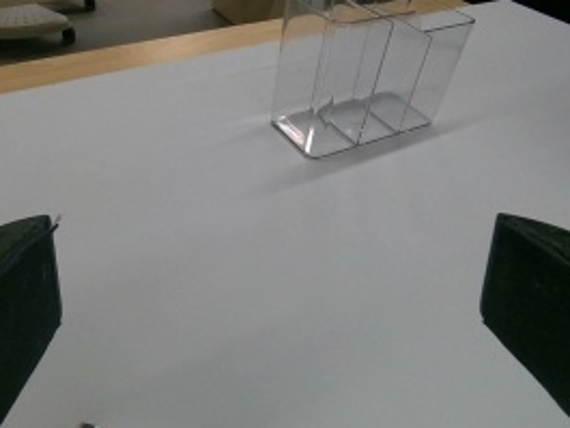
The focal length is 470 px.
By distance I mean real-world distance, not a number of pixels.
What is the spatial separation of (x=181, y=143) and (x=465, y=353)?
0.736 feet

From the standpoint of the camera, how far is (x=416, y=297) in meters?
0.26

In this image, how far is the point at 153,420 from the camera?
19.2 centimetres

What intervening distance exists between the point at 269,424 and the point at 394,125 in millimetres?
247

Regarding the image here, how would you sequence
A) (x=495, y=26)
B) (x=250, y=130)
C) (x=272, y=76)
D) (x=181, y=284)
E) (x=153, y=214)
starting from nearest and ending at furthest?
(x=181, y=284) → (x=153, y=214) → (x=250, y=130) → (x=272, y=76) → (x=495, y=26)

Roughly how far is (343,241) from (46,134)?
0.23 metres

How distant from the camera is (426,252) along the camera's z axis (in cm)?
29.0

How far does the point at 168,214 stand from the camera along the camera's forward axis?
0.925 feet

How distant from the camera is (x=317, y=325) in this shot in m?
0.24

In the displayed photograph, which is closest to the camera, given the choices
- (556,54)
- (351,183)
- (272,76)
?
(351,183)

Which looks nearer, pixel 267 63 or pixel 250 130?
pixel 250 130

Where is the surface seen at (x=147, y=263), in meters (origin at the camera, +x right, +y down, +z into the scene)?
(-0.076, 0.028, 0.252)

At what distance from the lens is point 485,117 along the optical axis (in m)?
0.42

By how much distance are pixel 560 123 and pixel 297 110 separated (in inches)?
9.52

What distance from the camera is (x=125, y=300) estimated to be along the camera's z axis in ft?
0.76

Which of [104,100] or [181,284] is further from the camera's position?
[104,100]

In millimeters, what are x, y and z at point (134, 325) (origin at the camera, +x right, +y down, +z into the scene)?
(-74, 55, 223)

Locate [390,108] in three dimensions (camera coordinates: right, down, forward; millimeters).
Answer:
(75, -77, 351)

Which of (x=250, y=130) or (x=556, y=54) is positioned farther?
(x=556, y=54)

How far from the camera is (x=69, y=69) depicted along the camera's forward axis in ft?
1.41

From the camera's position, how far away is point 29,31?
1.56 m

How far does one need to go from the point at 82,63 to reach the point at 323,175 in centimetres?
28.5

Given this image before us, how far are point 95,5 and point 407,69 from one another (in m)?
2.06
